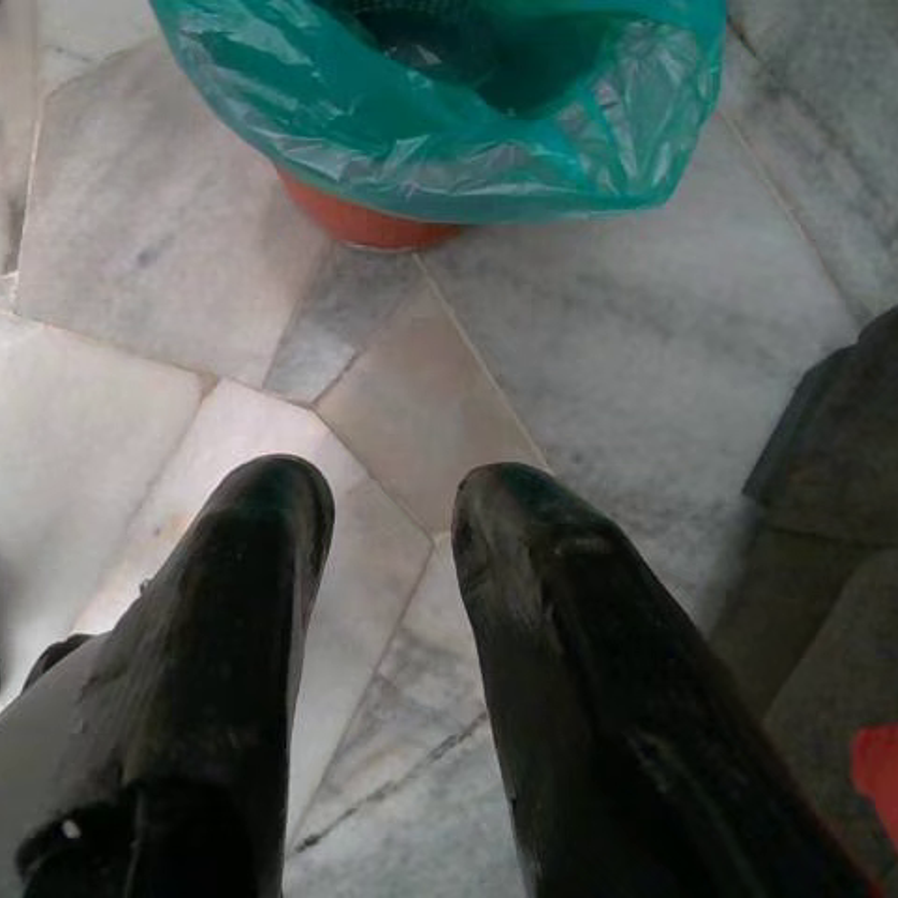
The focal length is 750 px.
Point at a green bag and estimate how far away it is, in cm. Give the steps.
Location: (434, 111)
Edge pixels: (216, 111), (709, 111)
Size in pixels = 709 - 216 = 493 px
Actual size ≈ 23.1 cm
Distance from the camera = focal length × actual size / size in pixels = 750 × 23.1 / 493 = 35.1 cm
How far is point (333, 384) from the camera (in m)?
0.640
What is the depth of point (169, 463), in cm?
63.6
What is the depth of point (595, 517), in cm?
7.7
